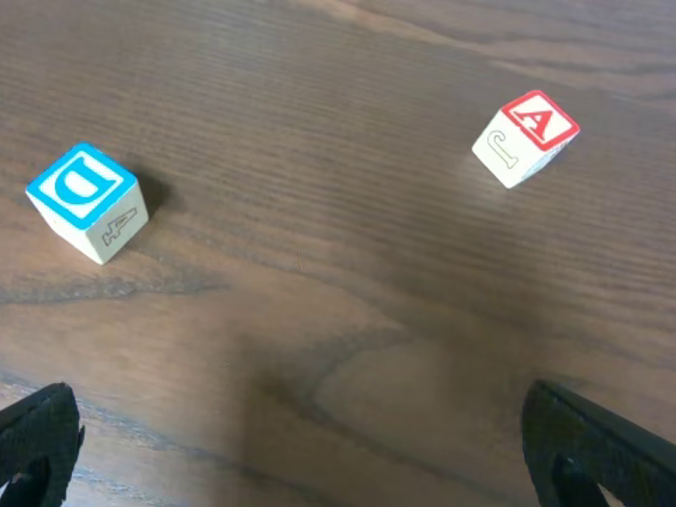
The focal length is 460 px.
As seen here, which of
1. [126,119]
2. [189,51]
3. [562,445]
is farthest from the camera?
[189,51]

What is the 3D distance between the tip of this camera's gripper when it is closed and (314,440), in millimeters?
80

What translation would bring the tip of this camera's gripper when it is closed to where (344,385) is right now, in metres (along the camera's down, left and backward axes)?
(0.017, -0.012, -0.084)

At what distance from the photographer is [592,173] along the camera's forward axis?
0.255 metres

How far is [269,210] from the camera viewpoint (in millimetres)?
205

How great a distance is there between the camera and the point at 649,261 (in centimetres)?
23.7

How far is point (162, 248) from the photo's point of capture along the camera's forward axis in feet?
0.611

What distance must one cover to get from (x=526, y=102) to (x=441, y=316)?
111 mm

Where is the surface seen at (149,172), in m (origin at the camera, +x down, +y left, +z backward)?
(-0.037, 0.086, -0.200)

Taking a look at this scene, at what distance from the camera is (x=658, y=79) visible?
30.2cm

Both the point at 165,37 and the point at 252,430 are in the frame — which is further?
the point at 165,37

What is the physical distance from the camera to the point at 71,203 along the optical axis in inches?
6.10

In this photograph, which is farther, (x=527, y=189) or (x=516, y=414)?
(x=527, y=189)

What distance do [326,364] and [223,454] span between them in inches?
1.98

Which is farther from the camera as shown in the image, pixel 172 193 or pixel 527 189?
pixel 527 189

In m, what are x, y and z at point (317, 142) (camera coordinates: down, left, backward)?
(-0.055, 0.011, -0.227)

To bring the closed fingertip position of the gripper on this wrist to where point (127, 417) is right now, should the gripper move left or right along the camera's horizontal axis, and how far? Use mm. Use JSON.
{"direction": "left", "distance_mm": 66}

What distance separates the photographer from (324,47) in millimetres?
258

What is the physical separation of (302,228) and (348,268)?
1.07 inches

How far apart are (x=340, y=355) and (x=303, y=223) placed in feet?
0.200

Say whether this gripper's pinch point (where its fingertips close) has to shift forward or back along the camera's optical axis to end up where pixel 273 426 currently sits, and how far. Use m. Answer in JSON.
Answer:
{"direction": "forward", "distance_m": 0.072}

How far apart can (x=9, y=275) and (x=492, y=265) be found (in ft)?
0.676

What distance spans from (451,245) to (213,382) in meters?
0.122

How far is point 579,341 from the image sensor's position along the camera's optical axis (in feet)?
0.686

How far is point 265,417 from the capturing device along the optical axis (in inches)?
6.57

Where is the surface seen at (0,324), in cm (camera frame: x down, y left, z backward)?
(2.7, 12.7, -16.0)

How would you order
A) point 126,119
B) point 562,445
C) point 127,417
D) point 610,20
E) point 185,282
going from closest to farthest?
point 562,445 < point 127,417 < point 185,282 < point 126,119 < point 610,20
